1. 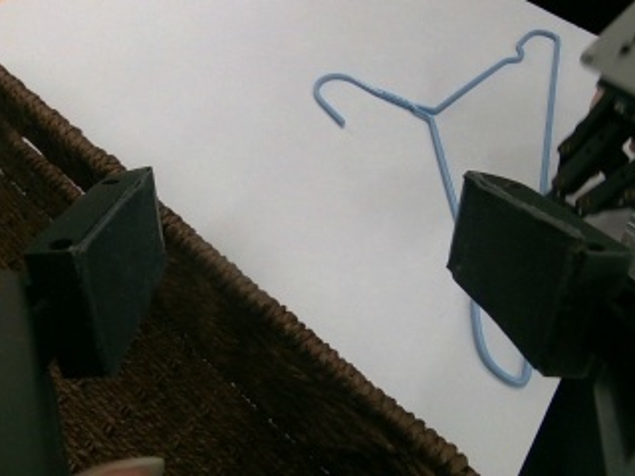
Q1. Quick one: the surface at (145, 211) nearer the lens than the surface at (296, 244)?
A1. yes

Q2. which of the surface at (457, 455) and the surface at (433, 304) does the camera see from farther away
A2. the surface at (433, 304)

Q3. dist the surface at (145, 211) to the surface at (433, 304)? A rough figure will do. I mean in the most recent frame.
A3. 21 centimetres

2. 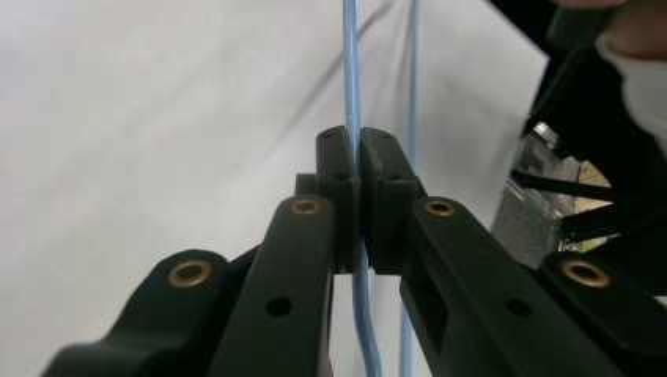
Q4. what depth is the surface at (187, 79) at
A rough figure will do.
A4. 18 centimetres

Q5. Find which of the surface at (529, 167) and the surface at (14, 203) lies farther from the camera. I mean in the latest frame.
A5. the surface at (529, 167)

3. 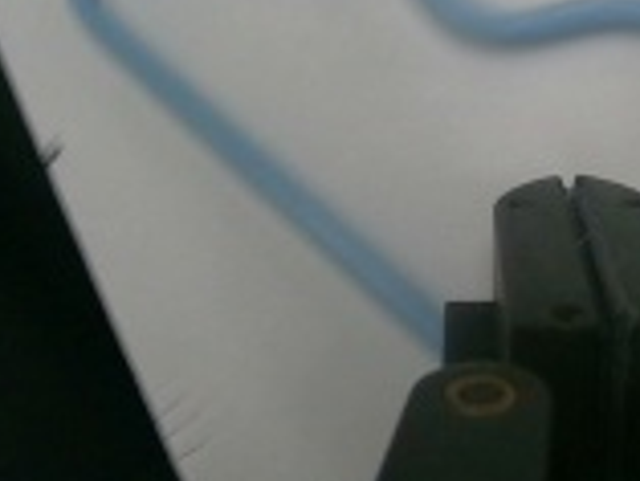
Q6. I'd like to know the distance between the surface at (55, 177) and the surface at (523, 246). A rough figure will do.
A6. 9 centimetres

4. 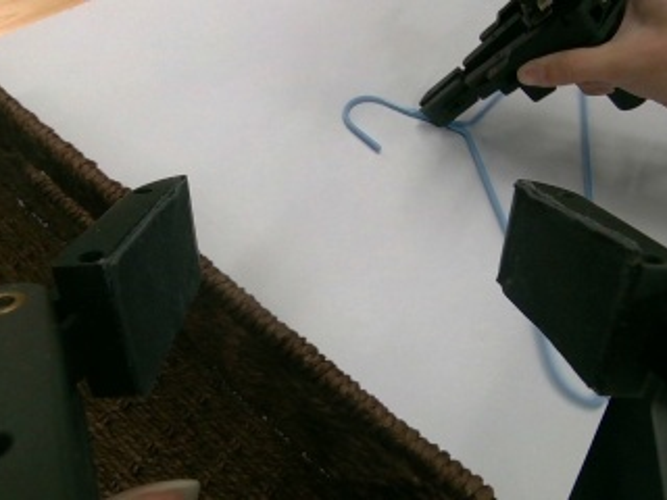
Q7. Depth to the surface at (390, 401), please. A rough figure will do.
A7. 24 centimetres

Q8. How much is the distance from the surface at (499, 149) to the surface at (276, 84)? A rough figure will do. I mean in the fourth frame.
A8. 19 centimetres

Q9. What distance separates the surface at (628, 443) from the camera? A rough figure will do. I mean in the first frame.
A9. 7 centimetres

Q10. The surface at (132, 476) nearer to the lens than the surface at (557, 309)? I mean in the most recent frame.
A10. no

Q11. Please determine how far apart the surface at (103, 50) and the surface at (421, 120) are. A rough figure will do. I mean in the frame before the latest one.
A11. 6 centimetres

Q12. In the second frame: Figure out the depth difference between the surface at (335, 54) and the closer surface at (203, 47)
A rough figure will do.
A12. 4 centimetres

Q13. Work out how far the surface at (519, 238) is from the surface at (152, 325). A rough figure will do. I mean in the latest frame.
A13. 8 centimetres

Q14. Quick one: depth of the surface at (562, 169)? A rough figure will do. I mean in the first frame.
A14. 29 centimetres

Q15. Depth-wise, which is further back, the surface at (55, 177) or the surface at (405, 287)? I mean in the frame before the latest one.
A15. the surface at (55, 177)

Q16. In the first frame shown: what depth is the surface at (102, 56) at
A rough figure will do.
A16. 33 centimetres

